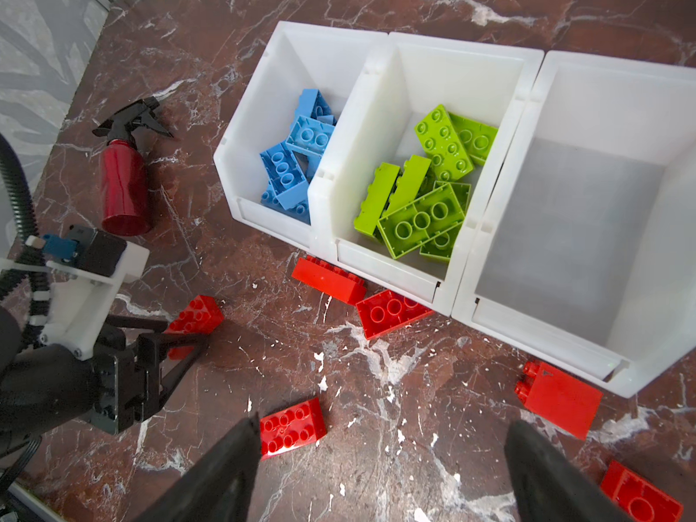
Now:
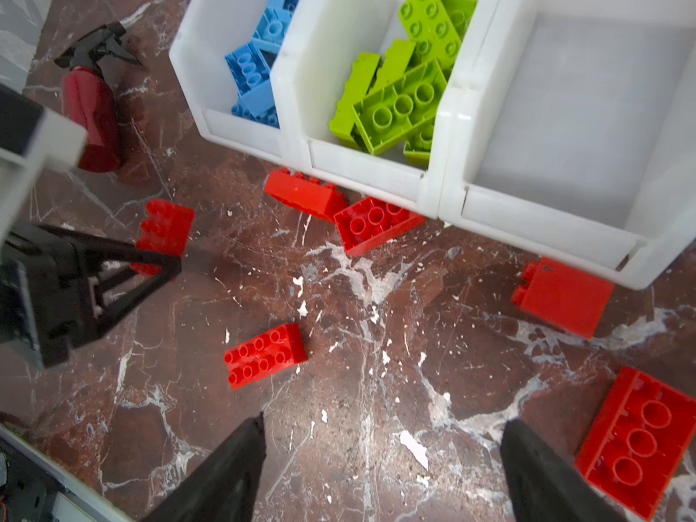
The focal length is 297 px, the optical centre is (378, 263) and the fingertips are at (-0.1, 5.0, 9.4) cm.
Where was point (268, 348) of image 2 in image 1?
[292, 424]
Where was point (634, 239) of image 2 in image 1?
[619, 359]
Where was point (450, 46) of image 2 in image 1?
[460, 162]
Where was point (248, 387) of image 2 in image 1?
[271, 460]
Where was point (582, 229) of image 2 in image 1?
[576, 345]
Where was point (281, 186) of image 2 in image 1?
[308, 274]
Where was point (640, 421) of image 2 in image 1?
[629, 514]
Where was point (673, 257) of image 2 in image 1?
[652, 378]
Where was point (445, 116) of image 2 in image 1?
[461, 248]
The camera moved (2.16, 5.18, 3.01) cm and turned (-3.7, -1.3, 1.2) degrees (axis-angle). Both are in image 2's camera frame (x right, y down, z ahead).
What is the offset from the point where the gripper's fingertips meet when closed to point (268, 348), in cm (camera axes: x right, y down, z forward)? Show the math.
In image 1: (292, 424)
Lens distortion: small, but non-square pixels can throw off triangulation
Depth ≈ 24.0 cm
Right of the camera ≈ -8.9 cm
Down from the camera ≈ 6.4 cm
From the fingertips = (right, down, depth) - fingertips = (-8.9, 6.4, 24.0) - (-0.1, 5.0, 9.4) = (-8.8, 1.4, 14.6) cm
Between the fingers? no
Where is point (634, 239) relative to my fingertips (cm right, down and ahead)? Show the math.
In image 1: (619, 359)
Lens distortion: small, but non-square pixels can throw off triangulation
Depth ≈ 15.2 cm
Right of the camera ≈ 13.2 cm
Down from the camera ≈ -1.1 cm
From the fingertips = (right, down, depth) - fingertips = (13.2, -1.1, 15.2) - (-0.1, 5.0, 9.4) = (13.3, -6.1, 5.8) cm
Between the fingers? no
